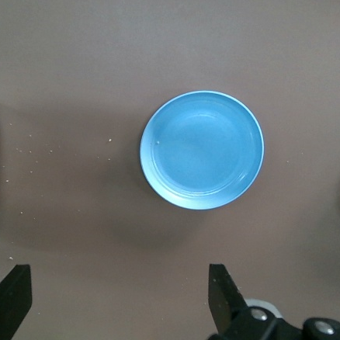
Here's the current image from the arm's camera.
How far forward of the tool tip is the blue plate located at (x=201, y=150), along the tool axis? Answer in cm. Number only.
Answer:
34.5
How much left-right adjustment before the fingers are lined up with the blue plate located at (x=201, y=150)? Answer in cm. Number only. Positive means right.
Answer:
11.3
